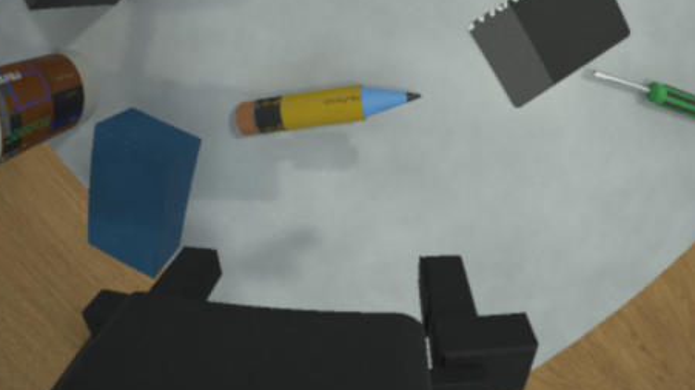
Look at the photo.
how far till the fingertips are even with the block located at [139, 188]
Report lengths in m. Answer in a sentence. The fingertips would draw even with the block located at [139, 188] after a forward move of 0.057 m.
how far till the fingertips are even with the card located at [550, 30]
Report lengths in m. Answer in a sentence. The fingertips would draw even with the card located at [550, 30] after a forward move of 0.097 m.
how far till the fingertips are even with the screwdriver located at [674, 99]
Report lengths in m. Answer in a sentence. The fingertips would draw even with the screwdriver located at [674, 99] after a forward move of 0.085 m.
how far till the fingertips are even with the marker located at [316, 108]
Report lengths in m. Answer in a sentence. The fingertips would draw even with the marker located at [316, 108] after a forward move of 0.079 m.
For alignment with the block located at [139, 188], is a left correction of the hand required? yep
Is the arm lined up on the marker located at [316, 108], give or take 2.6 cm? nope
